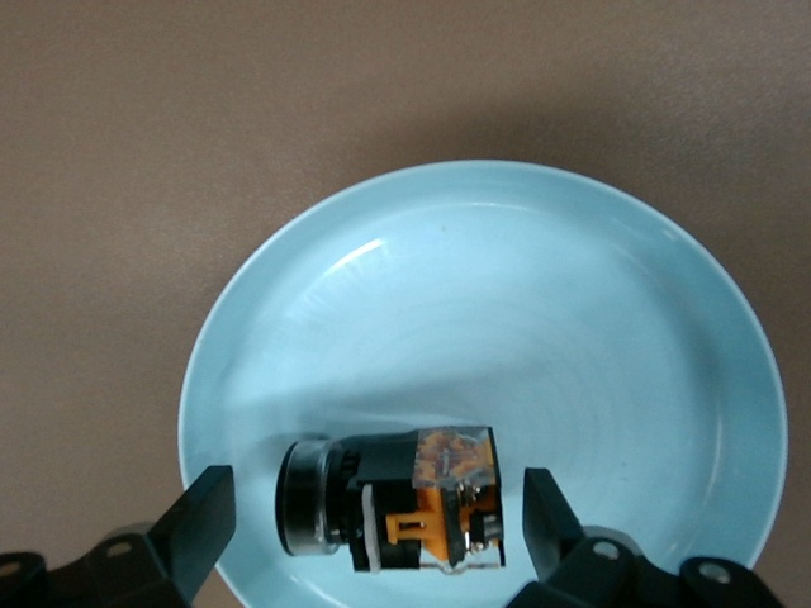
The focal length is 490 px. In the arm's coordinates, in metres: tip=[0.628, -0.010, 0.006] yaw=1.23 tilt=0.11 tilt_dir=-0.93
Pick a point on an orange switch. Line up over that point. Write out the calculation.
Orange switch: at (404, 504)
Where the gripper would land: (378, 495)
Offset right in the picture ≈ 0.011 m
Offset up in the picture ≈ 0.012 m
Picture right, in the arm's axes = (cos(yaw), sin(yaw)) = (cos(1.23), sin(1.23)) = (0.334, 0.942)
Picture up, in the arm's axes = (-sin(yaw), cos(yaw)) = (-0.942, 0.334)
Move = offset right × picture right + offset up × picture up = 0.011 × (0.334, 0.942) + 0.012 × (-0.942, 0.334) = (-0.008, 0.014) m
New position = tip + move = (0.628, -0.010) + (-0.008, 0.014) = (0.620, 0.004) m
Distance to move = √((-0.008)² + 0.014²) = 0.016 m
Already lined up (within 0.02 m)? 0.016 < 0.02, so yes
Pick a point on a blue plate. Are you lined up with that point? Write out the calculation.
Blue plate: at (597, 329)
Where the gripper would land: (378, 495)
Offset right in the picture ≈ 0.069 m
Offset up in the picture ≈ 0.055 m
Picture right, in the arm's axes = (cos(yaw), sin(yaw)) = (cos(1.23), sin(1.23)) = (0.334, 0.942)
Picture up, in the arm's axes = (-sin(yaw), cos(yaw)) = (-0.942, 0.334)
Move = offset right × picture right + offset up × picture up = 0.069 × (0.334, 0.942) + 0.055 × (-0.942, 0.334) = (-0.029, 0.083) m
New position = tip + move = (0.628, -0.010) + (-0.029, 0.083) = (0.599, 0.073) m
Distance to move = √((-0.029)² + 0.083²) = 0.088 m
Lined up (within 0.02 m)? 0.088 ≥ 0.02, so no
